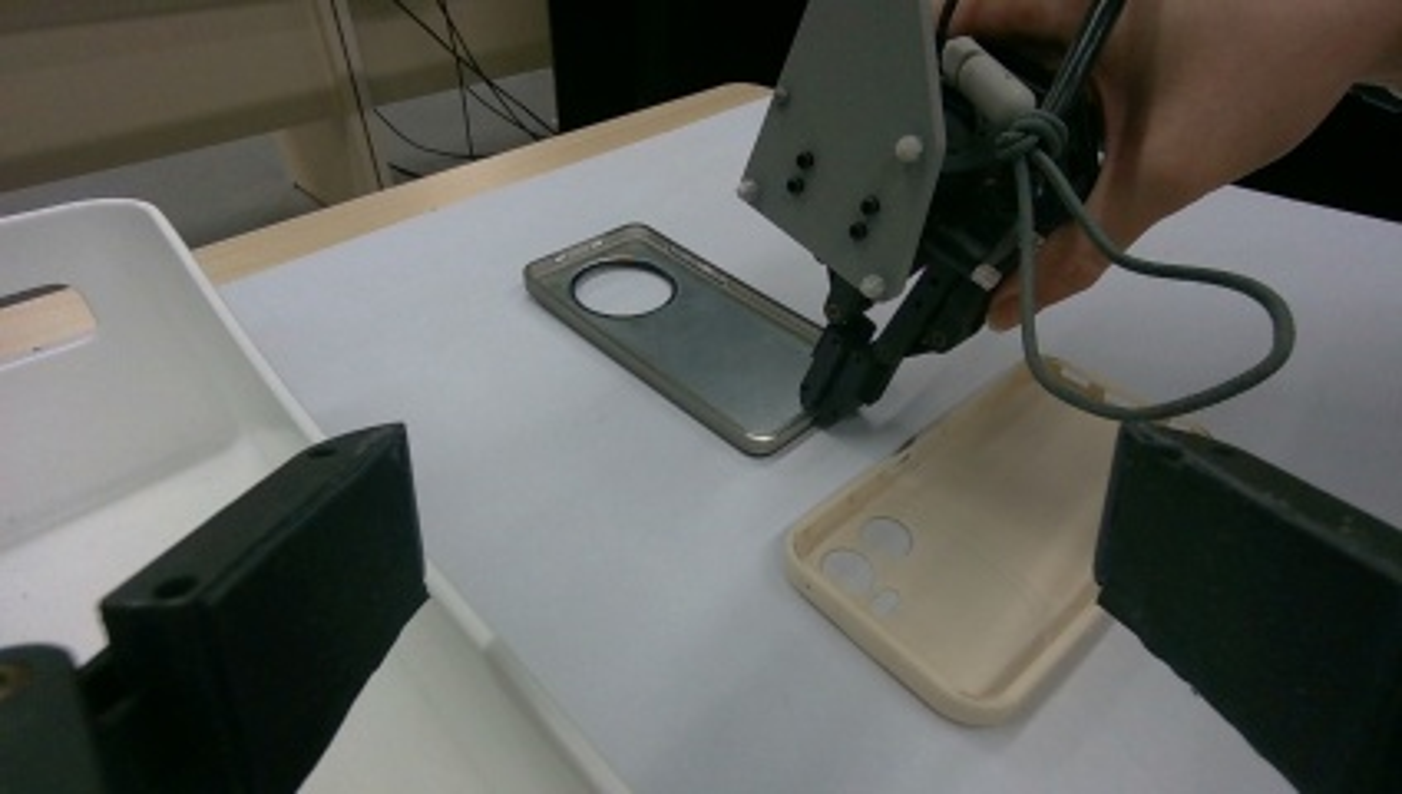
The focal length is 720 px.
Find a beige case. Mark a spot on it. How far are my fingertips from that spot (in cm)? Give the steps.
Where the fingertips would meet: pixel (760, 445), depth ~ 11.4 cm
Beige case: pixel (940, 554), depth ~ 24.1 cm
Ahead = object depth - fingertip depth = 24.1 - 11.4 = 12.7 cm
Right of the fingertips ~ 7.2 cm
Down from the fingertips ~ 4.5 cm
Distance = sqrt(ahead**2 + right**2 + down**2) = sqrt(12.7**2 + 7.2**2 + 4.5**2) = 15.3 cm
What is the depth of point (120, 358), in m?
0.234
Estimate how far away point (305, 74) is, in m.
1.454
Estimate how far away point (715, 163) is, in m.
0.500
